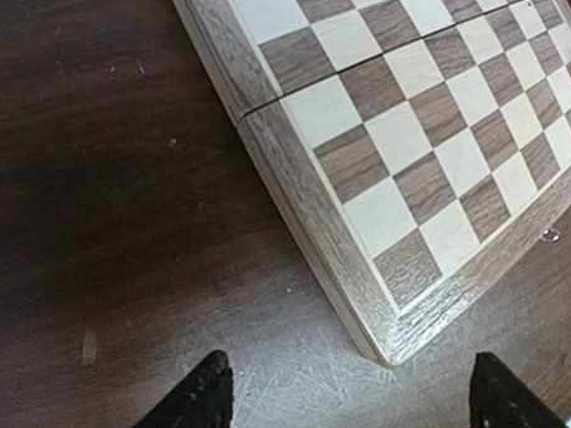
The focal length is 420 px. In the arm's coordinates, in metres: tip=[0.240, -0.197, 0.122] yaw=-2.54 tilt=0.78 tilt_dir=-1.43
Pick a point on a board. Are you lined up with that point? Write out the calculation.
Board: pixel (389, 39)
Going straight down, the gripper lands at: (259, 318)
Gap right in the picture: about 0.057 m
Gap up in the picture: about 0.147 m
Picture right, in the arm's axes = (cos(yaw), sin(yaw)) = (cos(-2.54), sin(-2.54)) = (-0.824, -0.566)
Picture up, in the arm's axes = (-sin(yaw), cos(yaw)) = (0.566, -0.824)
Move = gap right * picture right + gap up * picture up = 0.057 * (-0.824, -0.566) + 0.147 * (0.566, -0.824) = (0.036, -0.153) m
Goal = tip + move = (0.240, -0.197) + (0.036, -0.153) = (0.276, -0.350) m
Distance to move = sqrt(0.036^2 + (-0.153)^2) = 0.157 m
Lined up (within 0.02 m)? 0.157 >= 0.02, so no
